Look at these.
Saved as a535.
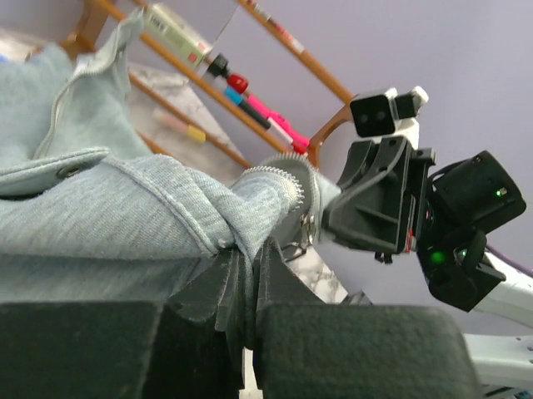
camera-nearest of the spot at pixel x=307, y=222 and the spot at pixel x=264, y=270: the spot at pixel x=264, y=270
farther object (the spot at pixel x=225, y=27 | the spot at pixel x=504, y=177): the spot at pixel x=225, y=27
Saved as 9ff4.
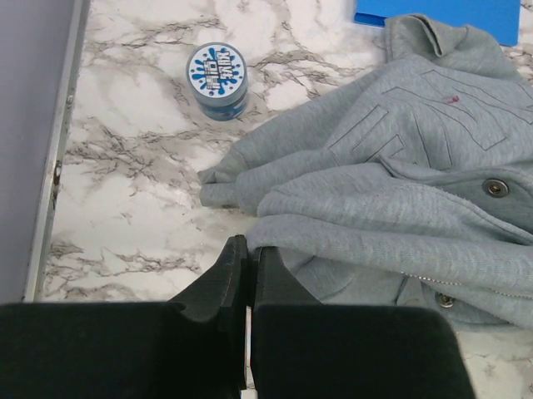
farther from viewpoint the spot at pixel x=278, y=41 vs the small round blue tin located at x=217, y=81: the spot at pixel x=278, y=41
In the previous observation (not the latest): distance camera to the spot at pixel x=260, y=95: 33.5in
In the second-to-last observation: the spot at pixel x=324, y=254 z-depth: 32.1in
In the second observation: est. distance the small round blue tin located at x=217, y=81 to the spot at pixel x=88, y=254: 10.1in
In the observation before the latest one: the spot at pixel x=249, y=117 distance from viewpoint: 23.5in
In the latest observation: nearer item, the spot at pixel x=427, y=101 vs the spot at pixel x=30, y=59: the spot at pixel x=427, y=101
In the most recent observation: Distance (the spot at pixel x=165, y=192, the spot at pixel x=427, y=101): 12.0in
